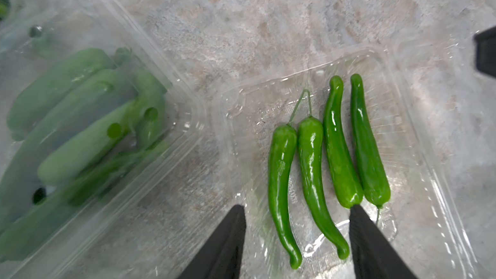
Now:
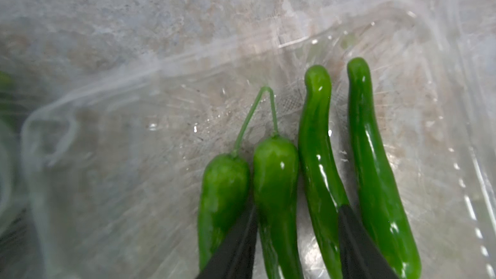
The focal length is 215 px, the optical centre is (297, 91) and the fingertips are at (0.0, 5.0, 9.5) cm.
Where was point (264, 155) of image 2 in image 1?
[306, 124]
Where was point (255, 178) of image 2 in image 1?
[300, 137]
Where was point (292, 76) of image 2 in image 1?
[316, 86]
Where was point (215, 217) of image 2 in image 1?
[282, 155]
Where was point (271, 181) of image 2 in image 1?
[310, 138]
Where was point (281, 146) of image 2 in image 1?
[314, 121]
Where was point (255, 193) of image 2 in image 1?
[297, 147]
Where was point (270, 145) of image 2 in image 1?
[309, 119]
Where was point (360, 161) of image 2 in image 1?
[357, 133]
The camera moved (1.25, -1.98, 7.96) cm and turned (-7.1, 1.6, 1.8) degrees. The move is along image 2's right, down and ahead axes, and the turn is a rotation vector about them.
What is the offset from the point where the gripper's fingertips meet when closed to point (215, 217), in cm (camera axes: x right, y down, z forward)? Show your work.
Match in image 1: (282, 155)
Lens distortion: small
Without the rotation = (282, 155) rotated by (7.1, -1.6, -1.8) degrees = (278, 128)
Shift in y = 128 - 217 = -89 px
Pixels from centre = 128 - 91 = 37 px
Depth = (focal length × move down - pixels from centre × move ahead) / shift = (215 × (-1.98) - 37 × 7.96) / (-89) = (-425.7 - 294.52) / (-89) = -720.22 / (-89) = 8.1 cm
Right of the camera ≈ -3.1 cm
Down from the camera ≈ 4.5 cm
Offset = (right, down, depth) - fingertips = (-3.1, 4.5, 8.1) - (0.0, 5.0, 9.5) = (-3.1, -0.5, -1.4) cm
Would closing now pinch that exact spot? maybe
